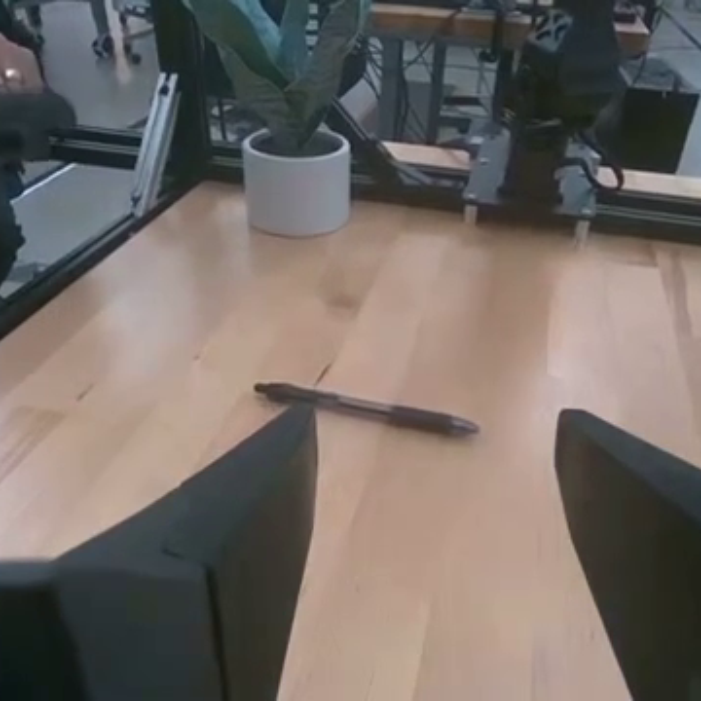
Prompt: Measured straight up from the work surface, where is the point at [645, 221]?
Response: about 1.5 cm

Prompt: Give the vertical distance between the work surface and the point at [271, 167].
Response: about 6.3 cm

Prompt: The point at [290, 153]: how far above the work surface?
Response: about 6.7 cm

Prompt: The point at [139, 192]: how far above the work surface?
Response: about 1.8 cm

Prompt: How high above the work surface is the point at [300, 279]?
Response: about 0.0 cm

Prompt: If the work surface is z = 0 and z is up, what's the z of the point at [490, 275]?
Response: about 0.0 cm

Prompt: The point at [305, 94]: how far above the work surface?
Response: about 12.3 cm

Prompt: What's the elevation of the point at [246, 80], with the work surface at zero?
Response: about 13.6 cm

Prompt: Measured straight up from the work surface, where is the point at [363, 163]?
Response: about 3.9 cm

